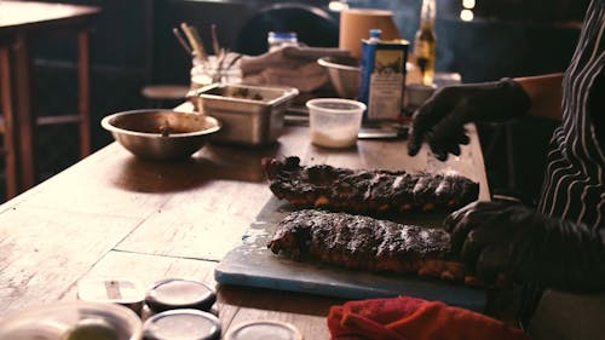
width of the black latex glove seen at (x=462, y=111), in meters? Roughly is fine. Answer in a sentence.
In reality, the black latex glove seen at (x=462, y=111) is 0.1 meters wide.
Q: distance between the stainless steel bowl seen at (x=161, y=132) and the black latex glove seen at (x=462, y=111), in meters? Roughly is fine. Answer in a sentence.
The Euclidean distance from the stainless steel bowl seen at (x=161, y=132) to the black latex glove seen at (x=462, y=111) measures 0.5 meters.
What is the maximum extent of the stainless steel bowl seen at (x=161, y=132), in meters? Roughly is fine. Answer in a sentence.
The length of the stainless steel bowl seen at (x=161, y=132) is about 0.2 meters.
